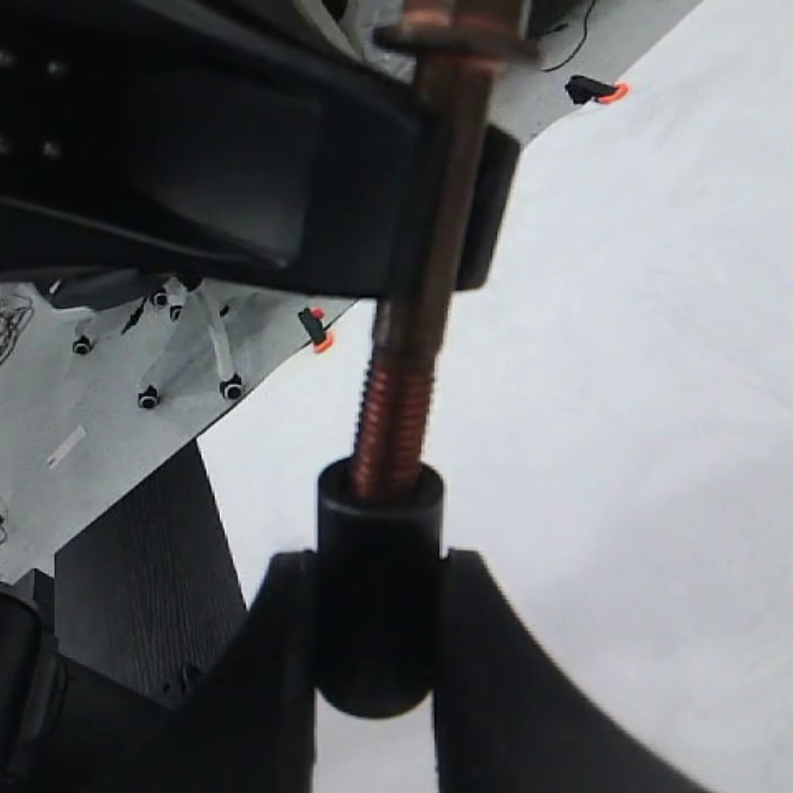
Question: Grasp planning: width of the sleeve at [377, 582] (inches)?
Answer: Probably around 0.6 in.

